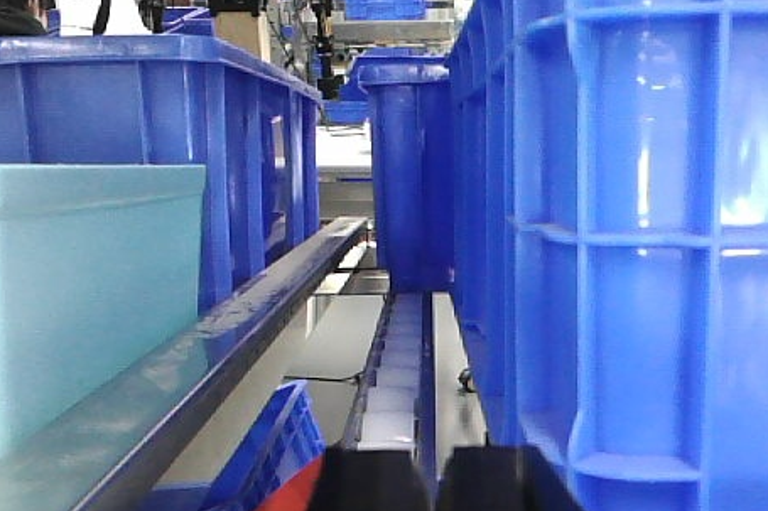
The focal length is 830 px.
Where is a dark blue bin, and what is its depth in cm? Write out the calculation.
Position in the image: (405, 88)
Opposite edges: (403, 59), (425, 291)
Size in pixels = sqrt((425 - 403)^2 + (291 - 59)^2) = 233 px
True size: about 17.1 cm
Distance = focal length * true size / size in pixels = 830 * 17.1 / 233 = 60.9 cm
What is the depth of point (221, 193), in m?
0.512
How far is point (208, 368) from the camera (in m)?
0.370
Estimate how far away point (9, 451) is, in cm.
27.2
